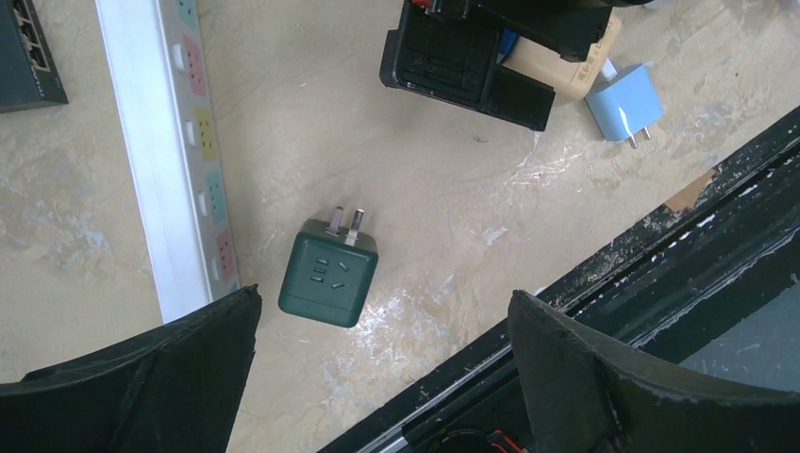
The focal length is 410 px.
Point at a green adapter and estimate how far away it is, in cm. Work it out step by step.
Position in the image: (328, 274)
Endpoints: (316, 320), (342, 227)
Size in pixels = sqrt((342 - 316)^2 + (320 - 227)^2) = 97 px
Actual size: about 6.9 cm
Distance = focal length * actual size / size in pixels = 410 * 6.9 / 97 = 29.2 cm
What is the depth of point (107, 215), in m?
0.298
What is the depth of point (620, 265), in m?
0.369
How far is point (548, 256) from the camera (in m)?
0.347
